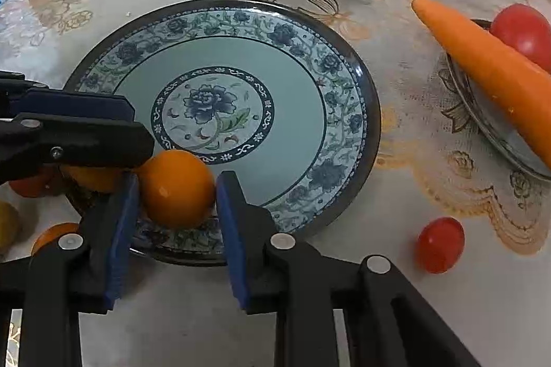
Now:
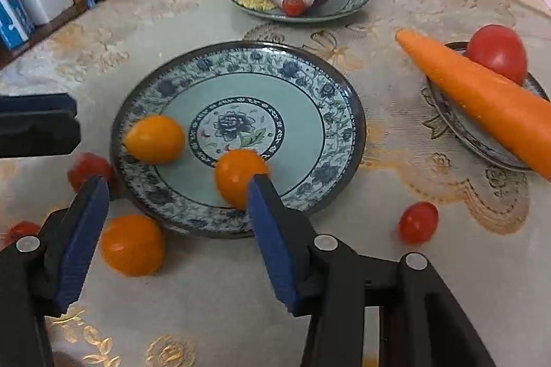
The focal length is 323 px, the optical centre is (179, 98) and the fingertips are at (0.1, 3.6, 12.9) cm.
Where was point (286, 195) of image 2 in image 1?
[274, 201]
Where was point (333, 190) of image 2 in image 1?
[338, 200]
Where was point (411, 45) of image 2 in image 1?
[431, 16]
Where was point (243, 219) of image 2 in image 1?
[215, 234]
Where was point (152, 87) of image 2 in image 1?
[111, 52]
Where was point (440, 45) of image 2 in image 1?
[465, 19]
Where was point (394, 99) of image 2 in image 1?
[408, 79]
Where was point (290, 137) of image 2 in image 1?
[282, 122]
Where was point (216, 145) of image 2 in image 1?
[185, 128]
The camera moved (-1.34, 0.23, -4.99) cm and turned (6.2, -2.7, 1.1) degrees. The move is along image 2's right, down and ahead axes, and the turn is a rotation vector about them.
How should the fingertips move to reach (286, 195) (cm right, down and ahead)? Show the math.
Same point in image 1: (274, 201)
Lens distortion: small
Without the rotation = (274, 201) rotated by (-6.2, 2.7, -1.1) degrees = (298, 241)
Parallax in y = 241 - 195 = 46 px
Pixels from centre = 241 - 98 = 143 px
Depth = (focal length · move down - pixels from centre · move ahead) / parallax = (323 · 0.23 - 143 · (-4.99)) / 46 = (74.29 - (-713.57)) / 46 = 787.86 / 46 = 17.1 cm
Right of the camera ≈ 6.1 cm
Down from the camera ≈ 5.5 cm
Offset = (right, down, depth) - fingertips = (6.1, 5.5, 17.1) - (0.1, 3.6, 12.9) = (6.0, 1.9, 4.2) cm
If I closed now, would that point be between the fingertips? no
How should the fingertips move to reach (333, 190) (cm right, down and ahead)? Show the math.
Same point in image 1: (338, 200)
Lens distortion: significant, but it mostly cancels in the depth
Without the rotation = (338, 200) rotated by (-6.2, 2.7, -1.1) degrees = (367, 240)
Parallax in y = 240 - 190 = 50 px
Pixels from centre = 240 - 98 = 142 px
Depth = (focal length · move down - pixels from centre · move ahead) / parallax = (323 · 0.23 - 142 · (-4.99)) / 50 = (74.29 - (-708.58)) / 50 = 782.87 / 50 = 15.7 cm
Right of the camera ≈ 8.4 cm
Down from the camera ≈ 5.0 cm
Offset = (right, down, depth) - fingertips = (8.4, 5.0, 15.7) - (0.1, 3.6, 12.9) = (8.3, 1.4, 2.8) cm
If I closed now, would that point be between the fingertips? no
